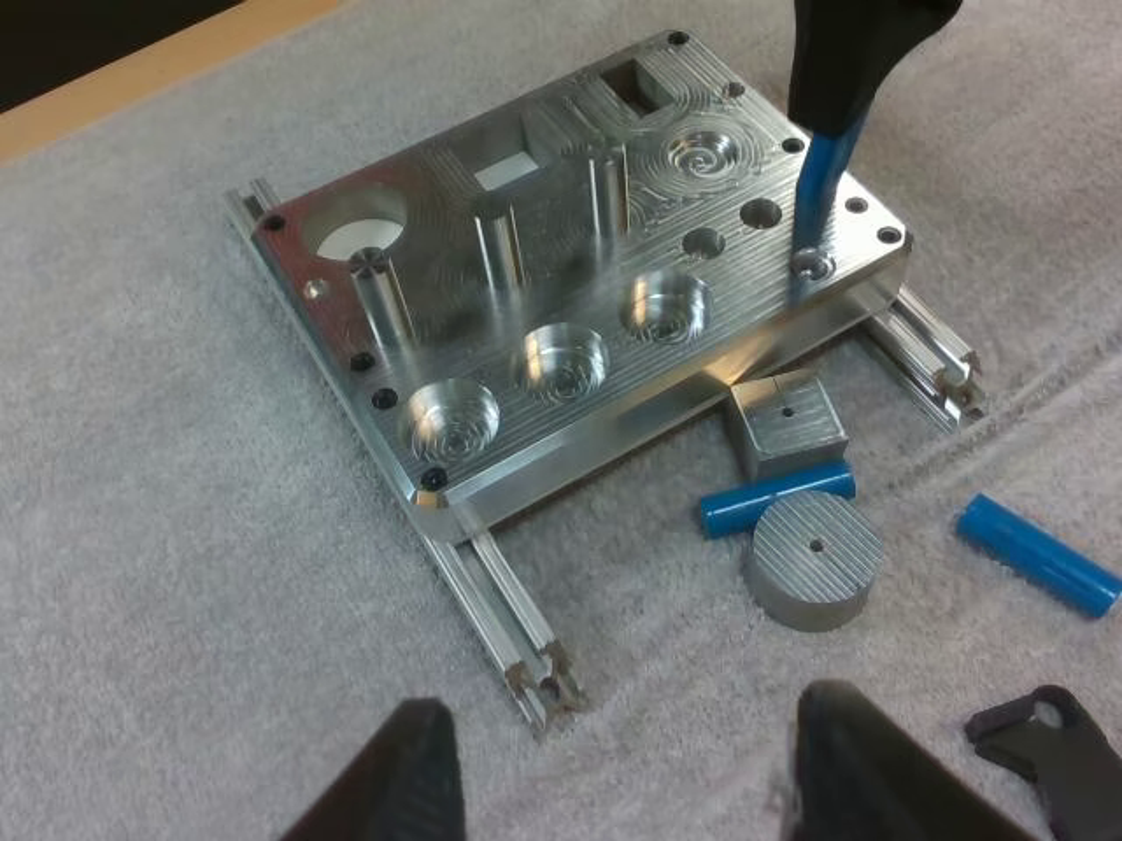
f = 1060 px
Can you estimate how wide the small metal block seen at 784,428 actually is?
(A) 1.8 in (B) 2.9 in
A
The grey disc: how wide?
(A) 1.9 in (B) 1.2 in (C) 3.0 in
A
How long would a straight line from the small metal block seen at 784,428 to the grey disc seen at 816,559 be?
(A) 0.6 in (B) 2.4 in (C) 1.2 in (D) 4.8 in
B
